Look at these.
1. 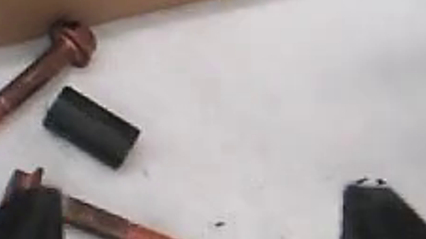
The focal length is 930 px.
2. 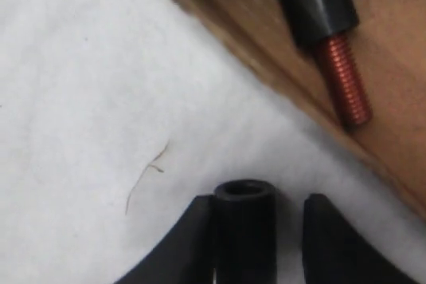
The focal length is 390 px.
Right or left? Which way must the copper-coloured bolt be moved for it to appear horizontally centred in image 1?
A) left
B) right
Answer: B
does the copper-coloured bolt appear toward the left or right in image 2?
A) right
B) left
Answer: A
